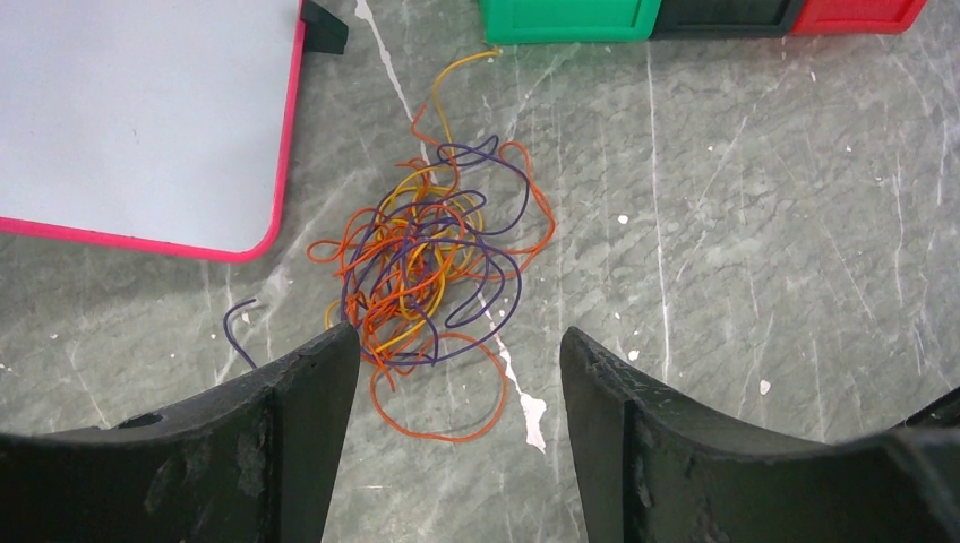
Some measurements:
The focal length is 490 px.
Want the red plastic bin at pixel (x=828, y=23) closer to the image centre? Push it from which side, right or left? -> Right.
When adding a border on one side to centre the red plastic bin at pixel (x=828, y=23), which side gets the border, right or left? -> Right.
